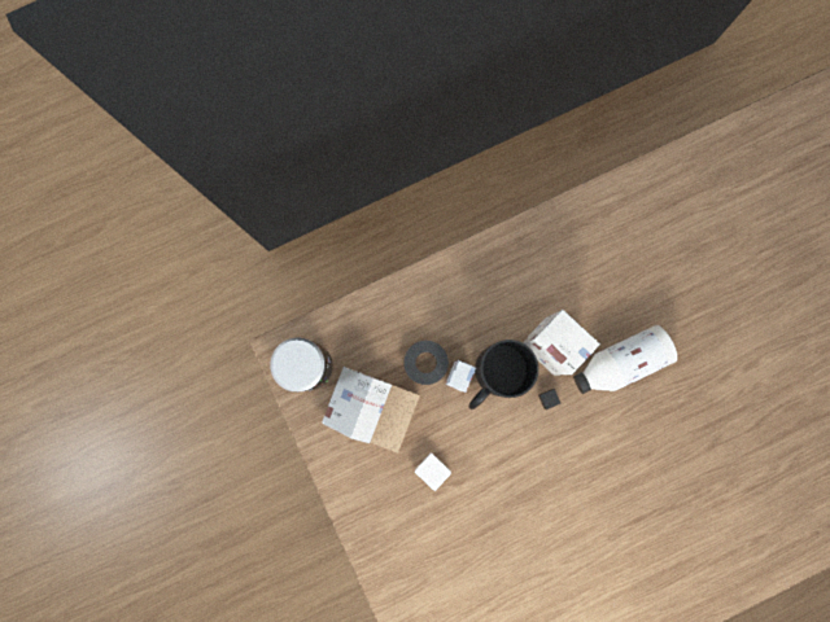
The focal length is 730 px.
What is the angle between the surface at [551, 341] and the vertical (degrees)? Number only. 89
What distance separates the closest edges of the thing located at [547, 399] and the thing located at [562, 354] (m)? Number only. 0.021
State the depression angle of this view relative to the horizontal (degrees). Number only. 85
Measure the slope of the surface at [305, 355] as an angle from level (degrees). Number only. 0
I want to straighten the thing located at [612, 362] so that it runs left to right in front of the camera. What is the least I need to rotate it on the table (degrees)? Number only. 25
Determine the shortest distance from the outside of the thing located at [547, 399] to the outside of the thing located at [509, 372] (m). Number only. 0.026
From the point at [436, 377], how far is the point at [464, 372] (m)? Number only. 0.085
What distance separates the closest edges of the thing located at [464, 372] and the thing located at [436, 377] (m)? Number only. 0.006
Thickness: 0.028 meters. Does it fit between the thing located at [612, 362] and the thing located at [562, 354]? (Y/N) N
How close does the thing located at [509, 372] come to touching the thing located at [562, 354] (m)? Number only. 0.009
